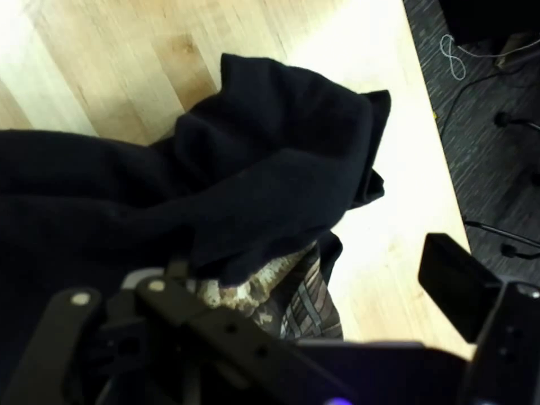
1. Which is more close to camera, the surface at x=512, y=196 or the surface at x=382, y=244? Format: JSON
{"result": "surface at x=382, y=244"}
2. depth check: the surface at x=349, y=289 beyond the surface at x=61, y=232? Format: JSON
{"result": true}
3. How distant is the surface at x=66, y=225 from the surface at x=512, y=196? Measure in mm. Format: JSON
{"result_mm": 2679}
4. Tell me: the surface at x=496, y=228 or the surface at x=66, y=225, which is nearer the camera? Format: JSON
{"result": "surface at x=66, y=225"}
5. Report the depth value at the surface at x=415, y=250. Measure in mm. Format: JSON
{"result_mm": 384}
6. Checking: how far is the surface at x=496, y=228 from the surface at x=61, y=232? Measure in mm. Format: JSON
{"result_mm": 2401}
